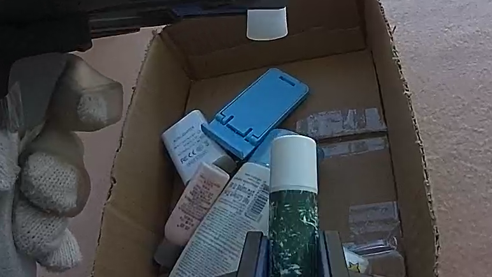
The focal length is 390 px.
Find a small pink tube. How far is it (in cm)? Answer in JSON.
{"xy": [194, 203], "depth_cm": 23.0}
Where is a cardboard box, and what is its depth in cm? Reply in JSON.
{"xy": [411, 159], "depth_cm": 19.5}
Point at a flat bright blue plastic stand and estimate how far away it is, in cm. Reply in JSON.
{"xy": [258, 111], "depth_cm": 26.8}
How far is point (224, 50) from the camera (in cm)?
30.7
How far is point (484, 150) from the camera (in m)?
0.236
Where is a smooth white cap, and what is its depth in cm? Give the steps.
Location: (294, 164)
Endpoints: (270, 162), (316, 163)
Span in pixels = sqrt((316 - 270)**2 + (163 - 162)**2) = 46 px
Actual span ~ 1.5 cm
Distance = focal length * actual span / span in pixels = 390 * 1.5 / 46 = 12.7 cm
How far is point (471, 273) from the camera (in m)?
0.198
